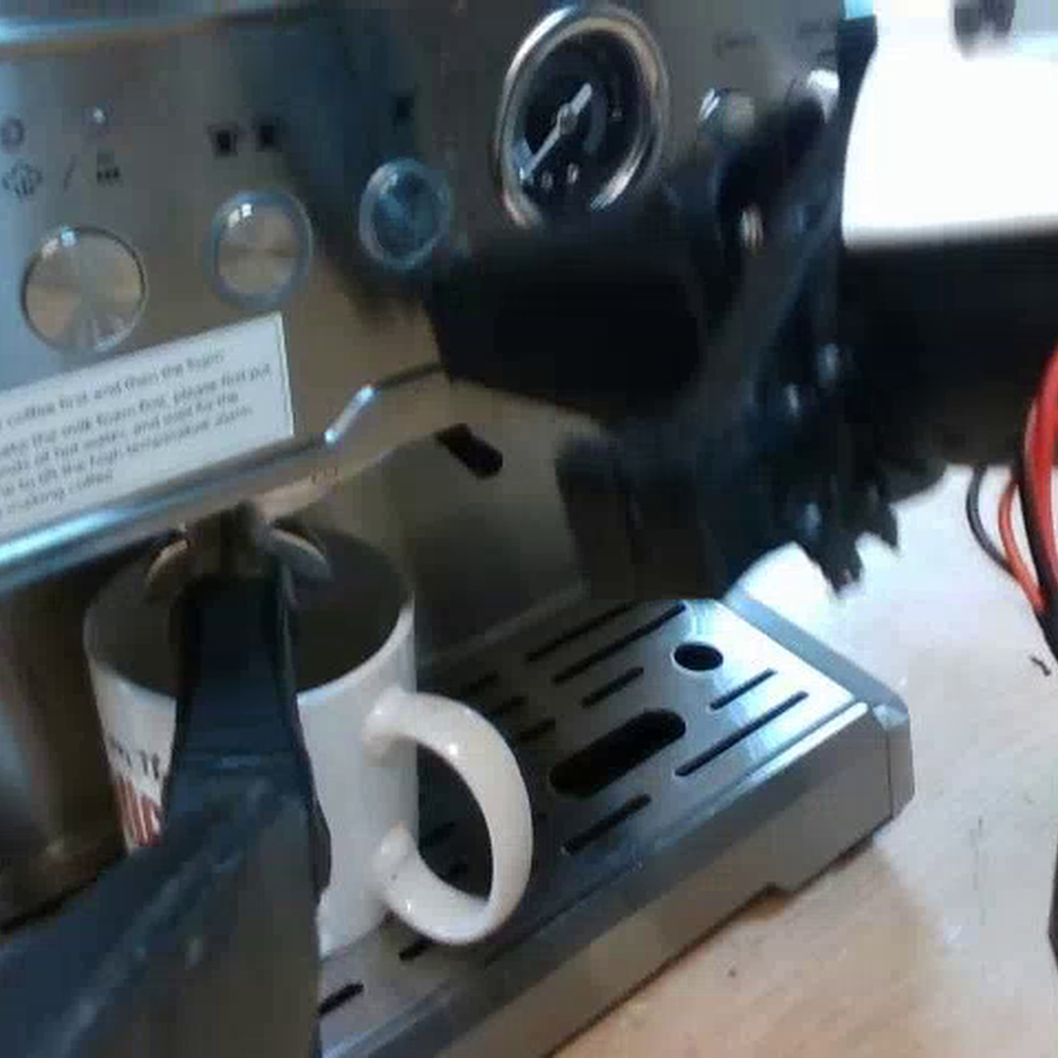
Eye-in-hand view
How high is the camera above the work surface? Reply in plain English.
The camera is at 37.2 cm.
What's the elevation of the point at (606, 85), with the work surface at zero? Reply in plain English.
It's 29.2 cm up.
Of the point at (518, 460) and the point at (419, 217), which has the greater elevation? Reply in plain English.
The point at (419, 217) is higher.
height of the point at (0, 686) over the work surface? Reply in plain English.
Its height is 12.8 cm.
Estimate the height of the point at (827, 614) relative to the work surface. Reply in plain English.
It's 0.0 cm up.
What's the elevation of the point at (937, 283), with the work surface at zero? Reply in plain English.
It's 30.0 cm up.
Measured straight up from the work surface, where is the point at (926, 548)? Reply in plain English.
It's 0.0 cm up.
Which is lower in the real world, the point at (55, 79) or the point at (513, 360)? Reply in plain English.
It's the point at (513, 360).
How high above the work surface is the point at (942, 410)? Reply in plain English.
It's 28.1 cm up.
